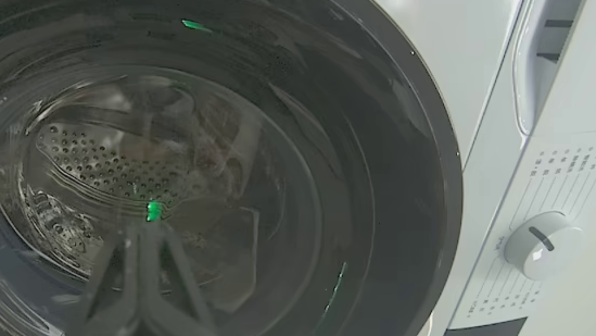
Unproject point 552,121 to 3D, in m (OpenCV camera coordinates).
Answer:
(0.183, -0.033, 0.456)

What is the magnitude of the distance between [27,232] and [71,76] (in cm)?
18.0

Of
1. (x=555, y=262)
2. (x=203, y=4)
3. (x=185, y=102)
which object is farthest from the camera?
(x=555, y=262)

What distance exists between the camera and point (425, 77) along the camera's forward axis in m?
0.38

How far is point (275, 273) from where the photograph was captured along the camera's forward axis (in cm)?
47.7

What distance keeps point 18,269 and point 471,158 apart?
15.70 inches

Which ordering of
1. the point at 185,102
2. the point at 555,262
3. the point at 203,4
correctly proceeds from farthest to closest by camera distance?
the point at 555,262
the point at 185,102
the point at 203,4

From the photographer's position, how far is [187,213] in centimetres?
47.0

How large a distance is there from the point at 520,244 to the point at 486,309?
0.09 metres

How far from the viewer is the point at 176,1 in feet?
1.06

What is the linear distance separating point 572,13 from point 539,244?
0.20m

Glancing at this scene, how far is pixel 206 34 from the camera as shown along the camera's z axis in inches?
13.53

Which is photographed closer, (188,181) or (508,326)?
(188,181)

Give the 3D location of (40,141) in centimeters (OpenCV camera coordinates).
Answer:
(-20.9, -2.4, 40.8)

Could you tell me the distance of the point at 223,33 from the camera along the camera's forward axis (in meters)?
0.34

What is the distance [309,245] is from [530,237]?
19.1 cm

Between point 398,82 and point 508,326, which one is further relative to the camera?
point 508,326

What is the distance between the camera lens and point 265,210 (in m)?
0.46

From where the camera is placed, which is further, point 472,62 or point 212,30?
point 472,62

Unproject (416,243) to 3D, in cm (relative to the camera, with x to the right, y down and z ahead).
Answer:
(8.6, 5.7, 43.6)

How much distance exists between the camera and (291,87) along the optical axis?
374mm

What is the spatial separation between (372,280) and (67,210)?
27.0cm

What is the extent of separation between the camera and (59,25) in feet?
1.04
